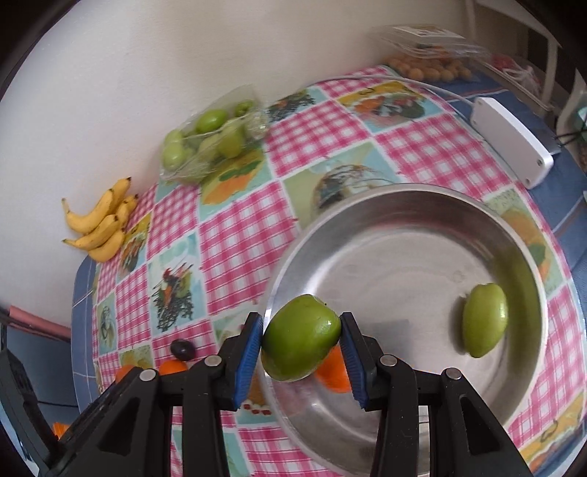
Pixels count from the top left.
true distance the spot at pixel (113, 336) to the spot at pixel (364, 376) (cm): 44.6
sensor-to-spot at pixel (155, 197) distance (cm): 37.4
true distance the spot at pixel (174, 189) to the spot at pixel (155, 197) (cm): 6.3
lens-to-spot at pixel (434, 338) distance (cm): 14.7
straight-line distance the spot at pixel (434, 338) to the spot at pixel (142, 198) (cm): 55.6
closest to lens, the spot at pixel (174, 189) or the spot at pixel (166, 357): spot at pixel (166, 357)
